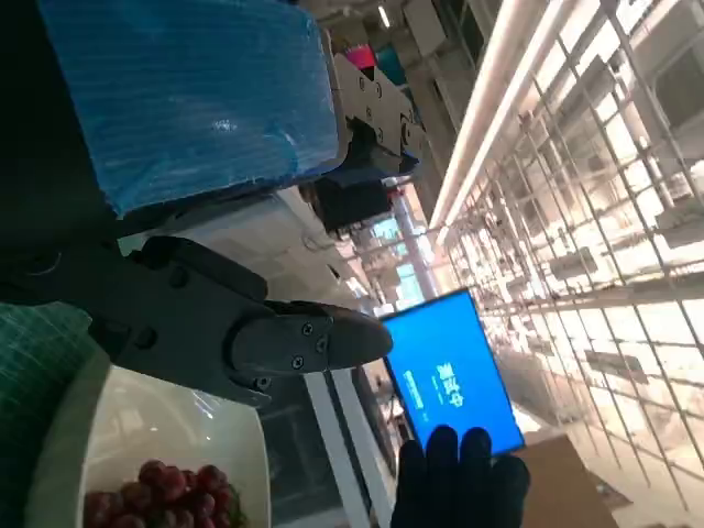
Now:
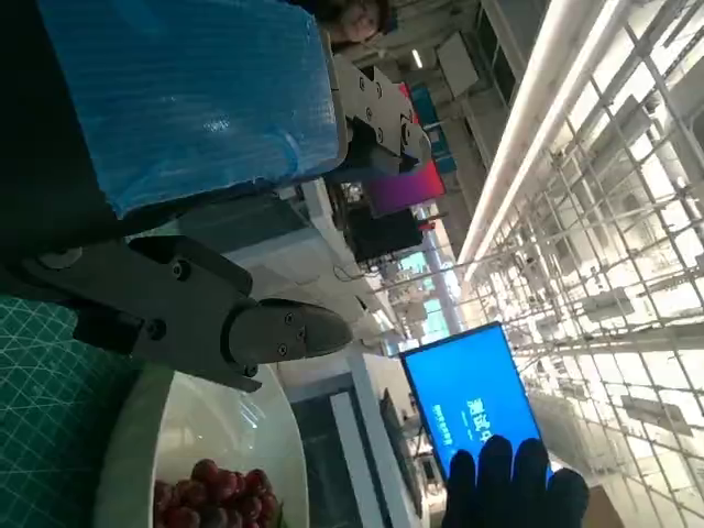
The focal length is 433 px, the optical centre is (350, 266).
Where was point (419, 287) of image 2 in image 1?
[392, 253]
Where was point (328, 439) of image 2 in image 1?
[301, 410]
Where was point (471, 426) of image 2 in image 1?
[441, 389]
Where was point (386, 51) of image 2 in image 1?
[351, 7]
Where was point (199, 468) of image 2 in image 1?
[146, 469]
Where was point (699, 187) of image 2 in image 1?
[659, 147]
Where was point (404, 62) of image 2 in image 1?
[371, 21]
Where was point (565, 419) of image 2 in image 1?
[534, 374]
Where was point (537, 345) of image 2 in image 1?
[507, 305]
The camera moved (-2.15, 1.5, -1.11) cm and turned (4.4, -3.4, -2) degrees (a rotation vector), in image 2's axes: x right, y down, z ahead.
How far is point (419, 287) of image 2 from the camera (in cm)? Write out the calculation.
Match in image 1: (392, 253)
Lens distortion: small
Corrected for the turn = (392, 253) rotated by (-4.4, 3.4, 2) degrees = (418, 288)
Shift in x = 418 − 419 = -1 px, too small to triangulate
Depth by eye ≈ 539.7 cm
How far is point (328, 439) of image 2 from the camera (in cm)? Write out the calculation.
Match in image 1: (301, 410)
Lens distortion: small
Corrected for the turn = (301, 410) rotated by (-4.4, 3.4, 2) degrees = (320, 446)
Shift in x = 320 − 328 = -8 px, too small to triangulate
Depth by eye ≈ 156.1 cm
